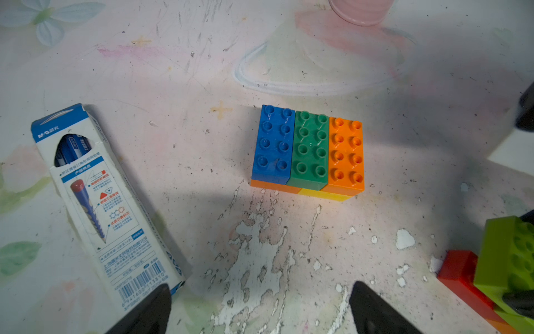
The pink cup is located 341 mm from the end effector's fingertips.
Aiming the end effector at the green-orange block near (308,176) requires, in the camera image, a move up.
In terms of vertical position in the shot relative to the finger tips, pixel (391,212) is further up.
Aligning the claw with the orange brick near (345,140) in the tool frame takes 77 mm right and 39 mm up.
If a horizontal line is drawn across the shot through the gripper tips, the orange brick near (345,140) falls above it.
